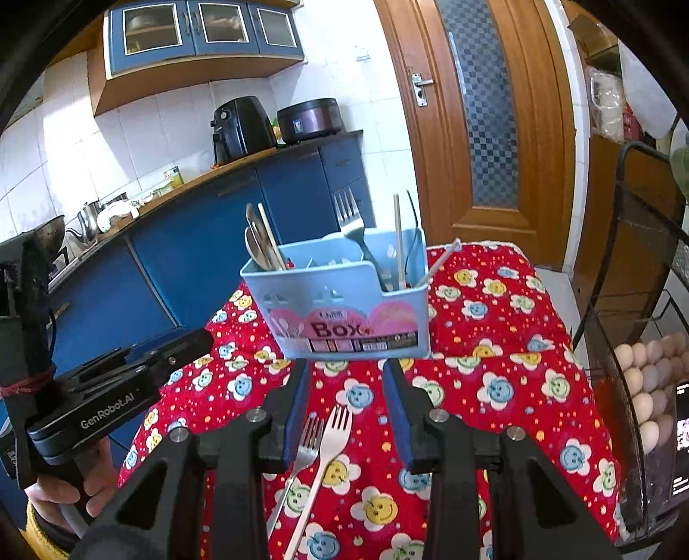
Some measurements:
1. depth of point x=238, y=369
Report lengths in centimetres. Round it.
33 cm
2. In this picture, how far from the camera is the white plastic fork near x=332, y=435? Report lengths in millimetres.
236 mm
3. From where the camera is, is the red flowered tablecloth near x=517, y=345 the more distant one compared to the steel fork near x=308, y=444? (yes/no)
yes
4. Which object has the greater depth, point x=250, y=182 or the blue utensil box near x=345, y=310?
point x=250, y=182
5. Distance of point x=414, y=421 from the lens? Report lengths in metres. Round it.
0.08 m
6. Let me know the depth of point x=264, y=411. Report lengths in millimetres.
78 mm
